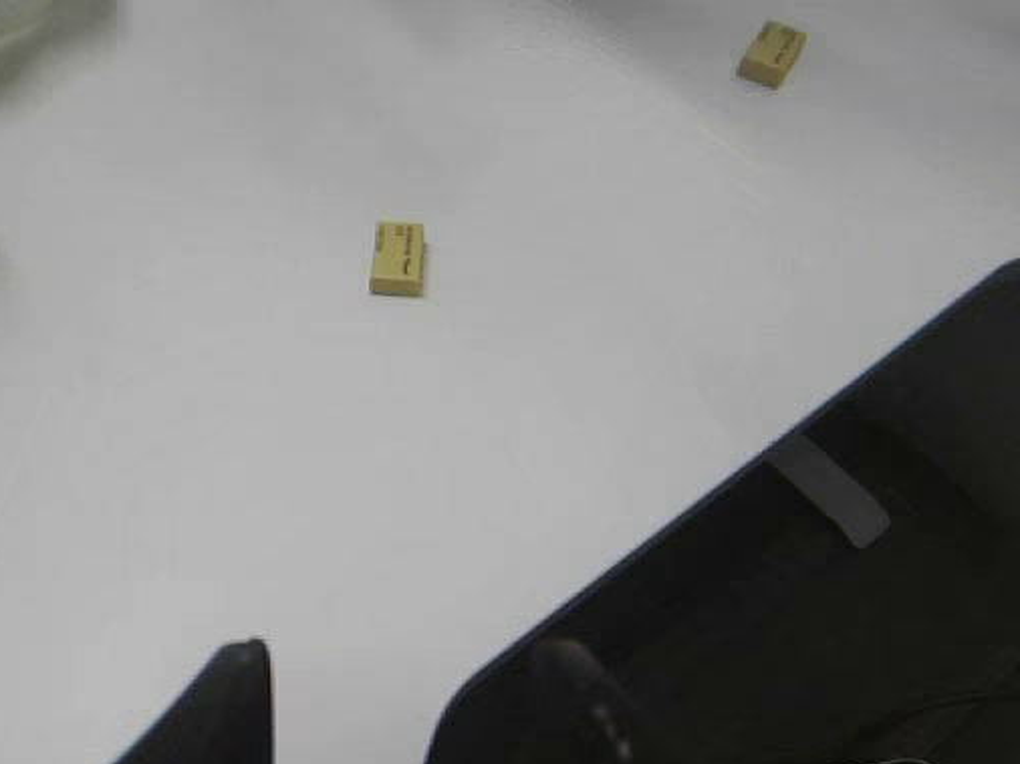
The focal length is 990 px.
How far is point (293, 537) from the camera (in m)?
0.365
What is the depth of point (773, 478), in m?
1.131
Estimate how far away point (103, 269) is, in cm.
43.3
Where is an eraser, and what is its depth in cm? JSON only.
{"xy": [400, 240], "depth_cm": 42.1}
